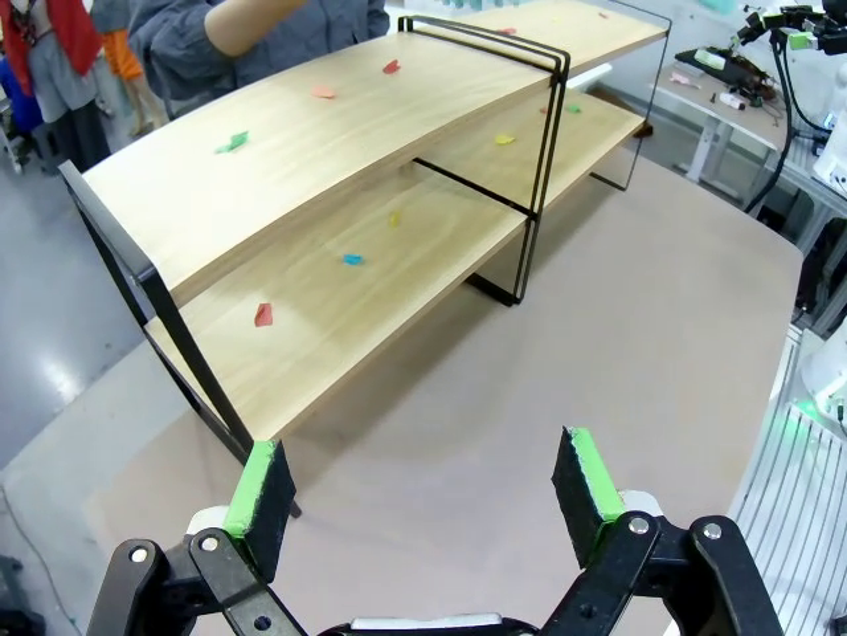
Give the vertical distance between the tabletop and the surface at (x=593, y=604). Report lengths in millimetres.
415 mm
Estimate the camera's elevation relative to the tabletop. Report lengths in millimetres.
503 mm
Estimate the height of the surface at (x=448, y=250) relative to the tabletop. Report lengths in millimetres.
159 mm
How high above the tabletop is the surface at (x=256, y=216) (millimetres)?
340 mm
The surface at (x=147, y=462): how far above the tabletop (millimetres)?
0 mm
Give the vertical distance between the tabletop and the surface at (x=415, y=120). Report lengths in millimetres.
341 mm
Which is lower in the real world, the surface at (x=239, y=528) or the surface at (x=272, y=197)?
the surface at (x=272, y=197)
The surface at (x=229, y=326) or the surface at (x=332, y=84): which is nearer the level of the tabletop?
the surface at (x=229, y=326)
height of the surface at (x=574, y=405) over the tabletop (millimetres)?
0 mm
